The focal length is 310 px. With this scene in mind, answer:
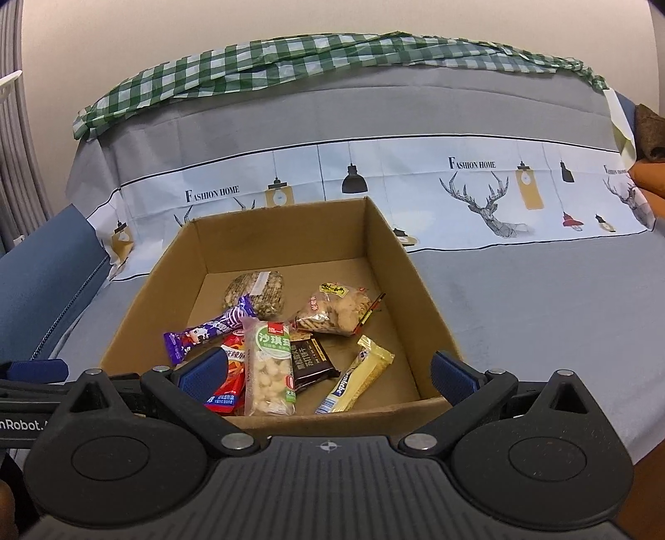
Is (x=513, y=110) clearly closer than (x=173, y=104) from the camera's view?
No

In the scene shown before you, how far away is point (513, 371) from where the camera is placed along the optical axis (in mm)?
310

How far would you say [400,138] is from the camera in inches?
25.53

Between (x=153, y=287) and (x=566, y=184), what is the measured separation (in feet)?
3.154

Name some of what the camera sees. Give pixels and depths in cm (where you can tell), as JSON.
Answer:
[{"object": "pale rice-cake bar", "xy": [270, 370], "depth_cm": 27.1}, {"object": "yellow wafer", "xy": [357, 376], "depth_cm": 27.2}, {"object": "open cardboard box", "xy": [411, 291], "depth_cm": 29.2}, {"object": "clear biscuit bag", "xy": [333, 312]}, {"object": "purple bar", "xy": [208, 332], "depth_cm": 33.8}, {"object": "green checked cloth", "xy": [291, 58], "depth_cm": 57.2}]

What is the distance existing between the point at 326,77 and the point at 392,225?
372mm

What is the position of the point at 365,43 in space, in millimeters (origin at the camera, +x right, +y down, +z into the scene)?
(85, -551, 574)

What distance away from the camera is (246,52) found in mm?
565

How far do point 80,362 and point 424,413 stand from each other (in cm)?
49.8

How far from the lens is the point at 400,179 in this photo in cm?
66.7

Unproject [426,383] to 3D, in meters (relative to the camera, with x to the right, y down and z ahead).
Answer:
(0.089, 0.096, 0.264)

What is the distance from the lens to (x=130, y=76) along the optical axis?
2.092ft

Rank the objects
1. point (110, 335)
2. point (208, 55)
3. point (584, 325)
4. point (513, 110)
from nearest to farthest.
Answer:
point (584, 325)
point (110, 335)
point (208, 55)
point (513, 110)

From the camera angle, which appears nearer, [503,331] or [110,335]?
[503,331]

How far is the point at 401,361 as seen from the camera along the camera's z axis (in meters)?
0.317

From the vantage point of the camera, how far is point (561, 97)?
0.622 meters

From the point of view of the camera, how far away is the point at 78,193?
56.4 centimetres

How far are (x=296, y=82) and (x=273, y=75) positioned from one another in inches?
2.18
